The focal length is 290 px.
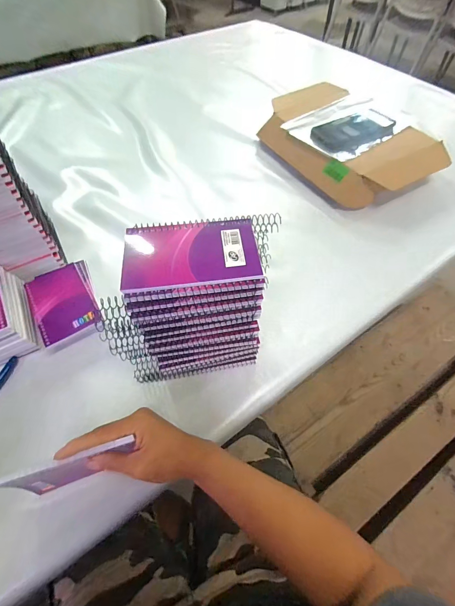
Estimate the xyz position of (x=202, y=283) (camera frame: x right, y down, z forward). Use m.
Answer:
(-0.023, -0.018, 0.267)

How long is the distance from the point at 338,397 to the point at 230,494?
813 mm

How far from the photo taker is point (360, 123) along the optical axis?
627 millimetres

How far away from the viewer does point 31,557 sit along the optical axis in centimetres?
30.4

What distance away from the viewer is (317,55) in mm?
949

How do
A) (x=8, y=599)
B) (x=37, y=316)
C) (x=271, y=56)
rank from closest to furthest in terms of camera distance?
1. (x=8, y=599)
2. (x=37, y=316)
3. (x=271, y=56)

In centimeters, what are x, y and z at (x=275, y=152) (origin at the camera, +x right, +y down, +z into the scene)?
(11.2, -34.9, 67.6)

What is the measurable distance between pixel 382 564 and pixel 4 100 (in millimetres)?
1260

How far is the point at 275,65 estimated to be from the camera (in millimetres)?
932

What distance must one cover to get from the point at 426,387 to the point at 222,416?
98.9 cm

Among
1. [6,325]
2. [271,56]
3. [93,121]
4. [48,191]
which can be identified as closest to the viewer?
[6,325]

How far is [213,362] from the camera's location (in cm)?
38.3

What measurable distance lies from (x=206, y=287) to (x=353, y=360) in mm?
946

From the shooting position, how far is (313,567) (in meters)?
0.266

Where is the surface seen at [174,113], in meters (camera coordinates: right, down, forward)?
(-0.153, -0.542, 0.833)

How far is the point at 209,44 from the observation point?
966mm

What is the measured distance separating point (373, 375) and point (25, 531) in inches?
40.90

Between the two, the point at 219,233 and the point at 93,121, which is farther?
the point at 93,121

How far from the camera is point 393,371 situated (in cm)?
105.4

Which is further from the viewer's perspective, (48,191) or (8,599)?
(48,191)

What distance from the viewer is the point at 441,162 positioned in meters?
0.572

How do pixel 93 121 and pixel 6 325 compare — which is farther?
pixel 93 121

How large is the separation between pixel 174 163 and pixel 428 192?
0.557 metres
